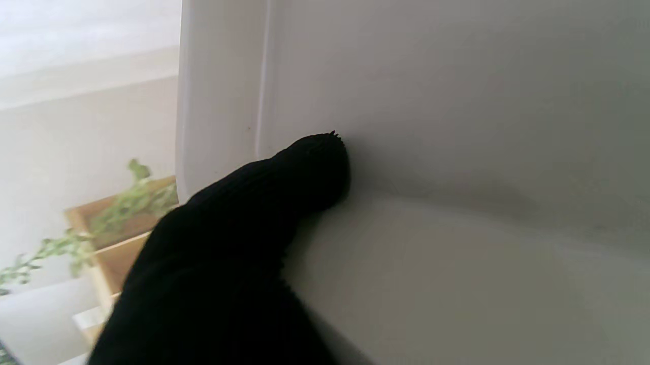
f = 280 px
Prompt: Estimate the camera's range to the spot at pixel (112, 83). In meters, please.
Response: The camera is 0.175 meters from the spot at pixel (112, 83).

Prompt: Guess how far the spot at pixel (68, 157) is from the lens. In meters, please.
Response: Approximately 0.171 meters.

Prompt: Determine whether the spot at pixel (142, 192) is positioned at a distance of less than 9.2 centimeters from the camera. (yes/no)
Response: no

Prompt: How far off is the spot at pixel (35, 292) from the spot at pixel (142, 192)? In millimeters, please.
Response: It's about 91 millimeters.

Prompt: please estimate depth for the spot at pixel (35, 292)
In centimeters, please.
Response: The camera is 17.8 centimeters from the spot at pixel (35, 292).

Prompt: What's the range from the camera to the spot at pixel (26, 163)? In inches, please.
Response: I'd estimate 6.4 inches.

